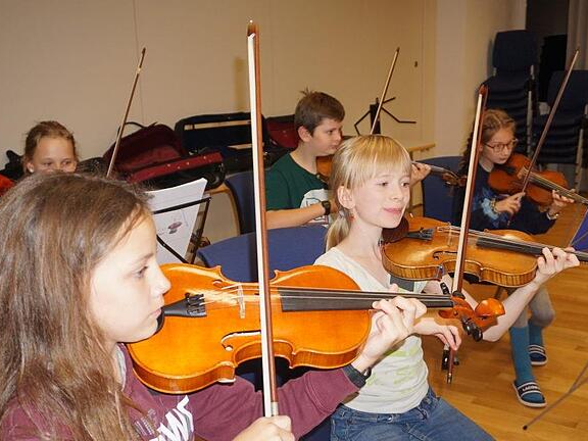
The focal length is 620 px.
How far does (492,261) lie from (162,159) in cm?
221

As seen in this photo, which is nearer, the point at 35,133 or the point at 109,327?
the point at 109,327

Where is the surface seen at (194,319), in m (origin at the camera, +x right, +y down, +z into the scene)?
(-0.20, 0.20, 1.25)

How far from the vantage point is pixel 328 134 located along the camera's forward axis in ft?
9.34

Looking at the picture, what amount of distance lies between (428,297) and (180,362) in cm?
60

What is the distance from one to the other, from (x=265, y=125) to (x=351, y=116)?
1515 millimetres

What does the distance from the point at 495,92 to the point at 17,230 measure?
244 inches

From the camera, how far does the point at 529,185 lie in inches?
117

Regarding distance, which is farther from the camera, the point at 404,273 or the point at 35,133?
the point at 35,133

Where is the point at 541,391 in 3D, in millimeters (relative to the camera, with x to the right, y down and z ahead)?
(1054, 728, 2639)

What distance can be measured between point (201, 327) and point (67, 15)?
2.85 metres

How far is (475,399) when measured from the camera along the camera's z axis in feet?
8.52

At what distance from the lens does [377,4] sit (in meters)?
5.81

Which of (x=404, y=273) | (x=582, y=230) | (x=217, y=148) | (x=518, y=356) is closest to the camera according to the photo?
(x=404, y=273)

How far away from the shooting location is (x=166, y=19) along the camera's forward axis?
397 cm

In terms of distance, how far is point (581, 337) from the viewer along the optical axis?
124 inches

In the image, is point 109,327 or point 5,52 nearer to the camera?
point 109,327

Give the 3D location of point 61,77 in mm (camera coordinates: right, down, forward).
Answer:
(-1315, -812, 3514)

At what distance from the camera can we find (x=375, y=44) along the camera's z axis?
5.87 metres

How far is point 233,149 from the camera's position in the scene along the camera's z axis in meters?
4.07

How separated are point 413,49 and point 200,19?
2950 mm

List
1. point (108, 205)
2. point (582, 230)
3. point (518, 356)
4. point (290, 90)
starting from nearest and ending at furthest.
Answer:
point (108, 205), point (582, 230), point (518, 356), point (290, 90)

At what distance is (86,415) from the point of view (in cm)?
83
